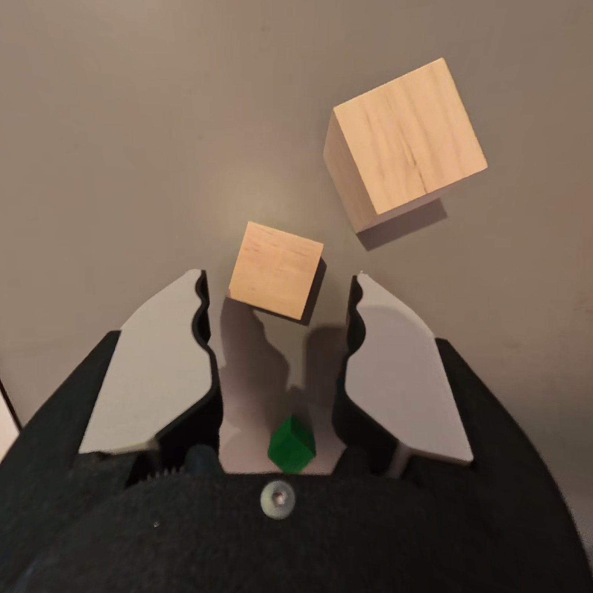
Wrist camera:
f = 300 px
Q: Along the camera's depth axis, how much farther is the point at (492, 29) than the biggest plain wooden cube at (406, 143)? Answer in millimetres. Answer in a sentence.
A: I'd say 45 mm.
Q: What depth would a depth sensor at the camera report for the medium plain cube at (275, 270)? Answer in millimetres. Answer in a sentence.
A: That's 145 mm.
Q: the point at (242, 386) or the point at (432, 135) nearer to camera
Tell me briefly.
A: Looks like the point at (432, 135).
